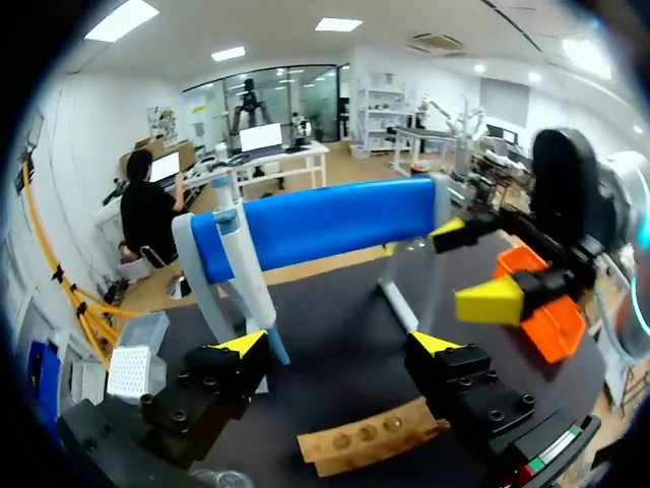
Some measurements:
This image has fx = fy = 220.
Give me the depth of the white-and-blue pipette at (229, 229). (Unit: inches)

5.9in

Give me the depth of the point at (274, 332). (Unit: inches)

8.6in

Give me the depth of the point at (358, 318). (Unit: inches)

15.5in

